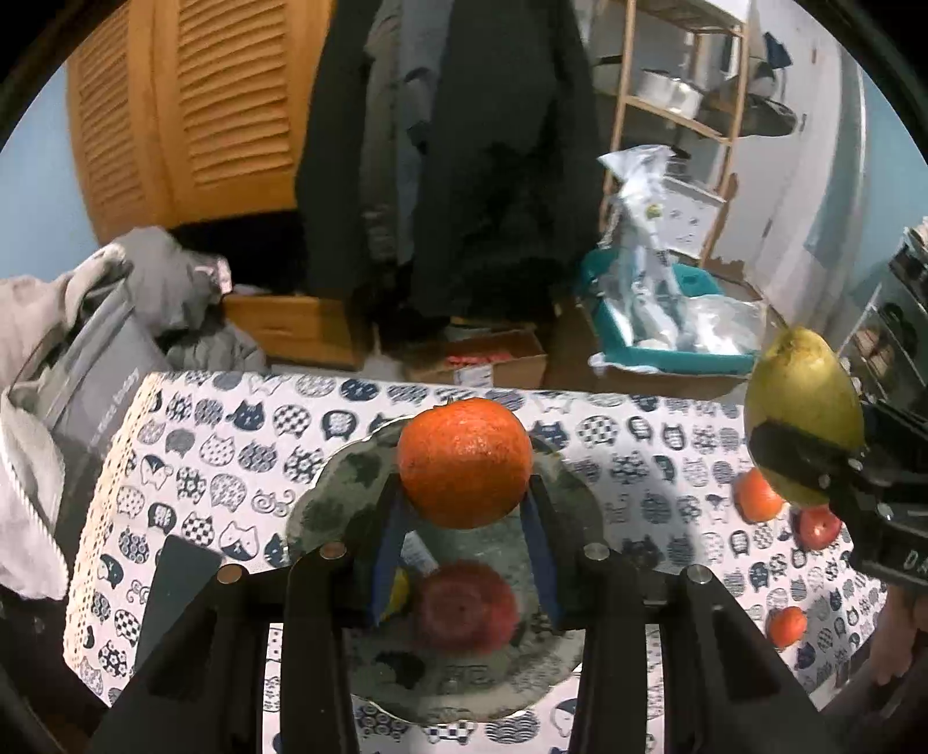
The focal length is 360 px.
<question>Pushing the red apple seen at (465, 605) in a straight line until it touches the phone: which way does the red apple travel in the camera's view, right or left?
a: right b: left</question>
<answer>b</answer>
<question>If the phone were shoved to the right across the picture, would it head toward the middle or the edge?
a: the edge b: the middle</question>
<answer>b</answer>
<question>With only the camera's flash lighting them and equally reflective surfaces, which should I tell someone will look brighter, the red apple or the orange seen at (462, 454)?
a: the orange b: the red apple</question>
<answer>a</answer>
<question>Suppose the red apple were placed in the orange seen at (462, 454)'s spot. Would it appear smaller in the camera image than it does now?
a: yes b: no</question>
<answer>b</answer>
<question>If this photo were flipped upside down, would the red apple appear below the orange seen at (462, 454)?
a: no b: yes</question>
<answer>a</answer>
